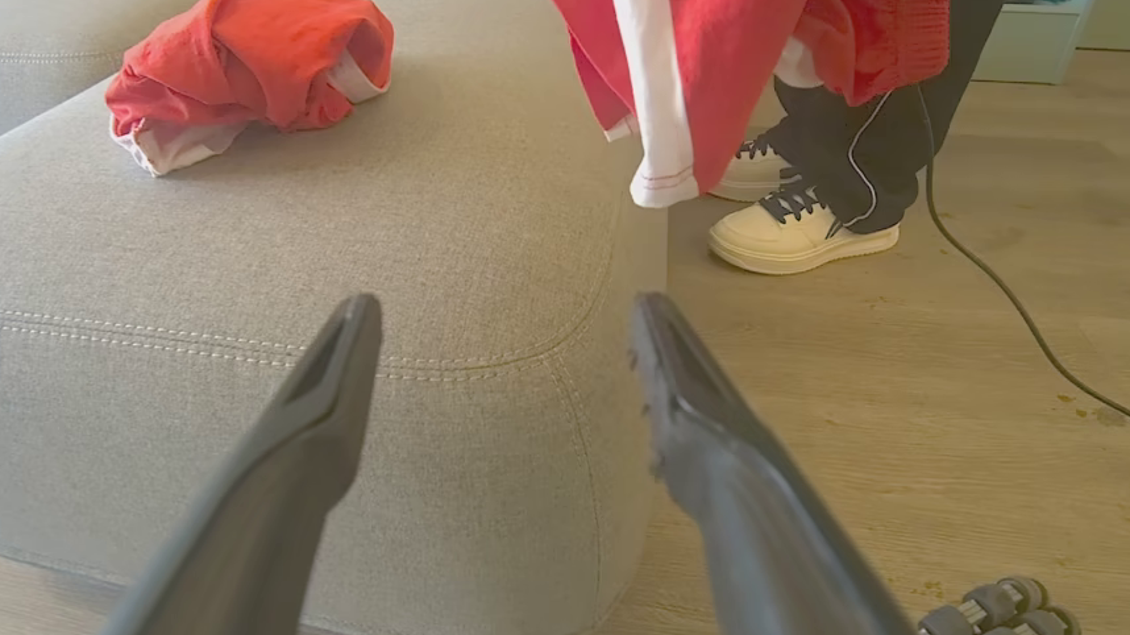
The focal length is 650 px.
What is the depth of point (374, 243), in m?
0.357
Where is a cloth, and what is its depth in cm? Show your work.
Location: (273, 54)
Edge pixels: (107, 102), (388, 21)
Apparent size = √((388 − 107)² + (102 − 21)²) = 292 px
Actual size ≈ 17.6 cm
Distance from the camera = focal length × actual size ÷ apparent size = 650 × 17.6 ÷ 292 = 39.2 cm
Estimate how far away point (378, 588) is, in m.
0.369
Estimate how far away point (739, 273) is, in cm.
94.0
